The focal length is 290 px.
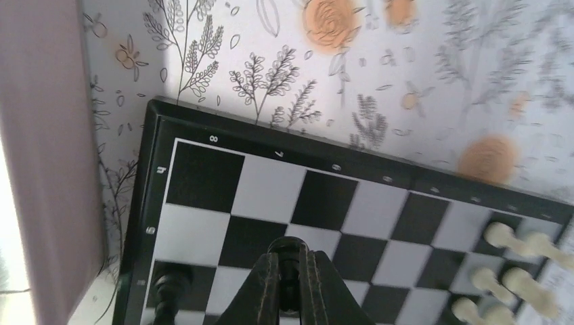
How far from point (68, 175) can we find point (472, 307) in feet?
0.828

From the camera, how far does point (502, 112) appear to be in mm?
181

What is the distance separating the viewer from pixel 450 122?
0.176 meters

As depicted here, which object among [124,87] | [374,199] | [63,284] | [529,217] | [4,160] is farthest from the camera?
[529,217]

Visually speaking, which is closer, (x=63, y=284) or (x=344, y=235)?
(x=63, y=284)

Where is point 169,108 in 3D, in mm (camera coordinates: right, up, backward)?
(-52, 25, -127)

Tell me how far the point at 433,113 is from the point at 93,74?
0.179m

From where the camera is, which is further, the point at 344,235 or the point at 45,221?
the point at 344,235

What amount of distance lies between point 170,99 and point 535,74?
214mm

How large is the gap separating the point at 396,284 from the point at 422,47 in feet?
0.473

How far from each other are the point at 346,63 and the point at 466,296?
0.601 ft

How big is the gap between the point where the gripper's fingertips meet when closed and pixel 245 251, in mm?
67

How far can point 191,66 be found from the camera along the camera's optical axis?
137 mm

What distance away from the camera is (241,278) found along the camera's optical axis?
0.528 ft

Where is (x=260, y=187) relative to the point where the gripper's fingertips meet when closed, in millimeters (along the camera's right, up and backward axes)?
(-16, 23, -51)

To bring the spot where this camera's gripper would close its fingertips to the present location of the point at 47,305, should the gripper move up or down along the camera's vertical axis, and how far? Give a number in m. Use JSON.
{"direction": "down", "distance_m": 0.017}

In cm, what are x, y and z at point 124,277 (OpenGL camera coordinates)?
(-8.4, -5.8, -14.7)

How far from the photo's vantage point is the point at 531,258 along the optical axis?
0.206 meters

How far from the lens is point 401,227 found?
173mm

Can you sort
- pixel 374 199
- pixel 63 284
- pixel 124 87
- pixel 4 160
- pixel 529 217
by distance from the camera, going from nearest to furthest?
pixel 4 160, pixel 63 284, pixel 124 87, pixel 374 199, pixel 529 217

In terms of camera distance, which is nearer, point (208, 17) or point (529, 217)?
point (208, 17)

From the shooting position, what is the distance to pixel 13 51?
85 mm

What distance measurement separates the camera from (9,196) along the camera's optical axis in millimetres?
88

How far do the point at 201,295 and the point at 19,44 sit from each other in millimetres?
134

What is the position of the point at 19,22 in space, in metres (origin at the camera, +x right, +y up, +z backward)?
(-0.081, 0.043, -0.087)

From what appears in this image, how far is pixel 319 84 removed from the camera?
152 millimetres

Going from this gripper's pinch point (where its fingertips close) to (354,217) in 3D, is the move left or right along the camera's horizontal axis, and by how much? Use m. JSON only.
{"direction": "right", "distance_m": 0.035}
